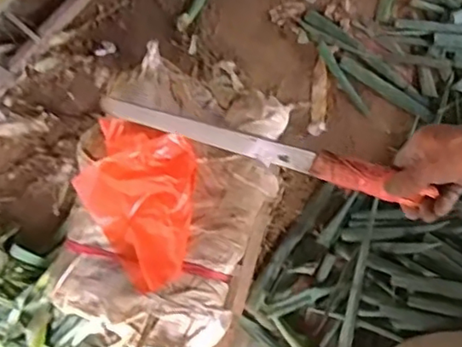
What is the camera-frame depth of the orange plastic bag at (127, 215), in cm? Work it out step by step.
Edges: (134, 124), (135, 288)
Actual span across the view ≈ 25.3 cm
Apparent span = sqrt((135 - 134)^2 + (288 - 124)^2) = 164 px
Focal length ≈ 580 px
Distance = focal length * actual span / apparent span = 580 * 25.3 / 164 = 89.5 cm
